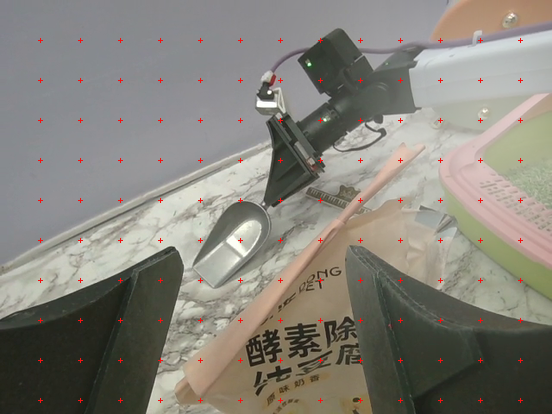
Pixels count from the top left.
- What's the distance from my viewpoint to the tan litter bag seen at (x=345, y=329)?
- 221 mm.
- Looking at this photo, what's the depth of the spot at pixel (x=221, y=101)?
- 668 mm.
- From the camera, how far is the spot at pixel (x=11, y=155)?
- 540 mm.
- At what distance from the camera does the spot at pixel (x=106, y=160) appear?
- 620 mm.
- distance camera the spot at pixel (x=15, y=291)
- 557 mm.
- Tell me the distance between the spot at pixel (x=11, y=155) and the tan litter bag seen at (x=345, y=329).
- 596 mm.
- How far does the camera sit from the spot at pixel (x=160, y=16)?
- 533 mm.
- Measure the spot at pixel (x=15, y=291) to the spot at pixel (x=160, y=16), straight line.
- 509 mm.
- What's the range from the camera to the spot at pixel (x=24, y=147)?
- 542 mm.
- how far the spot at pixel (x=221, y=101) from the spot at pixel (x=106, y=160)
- 243 mm.
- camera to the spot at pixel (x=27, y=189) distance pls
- 581 mm.
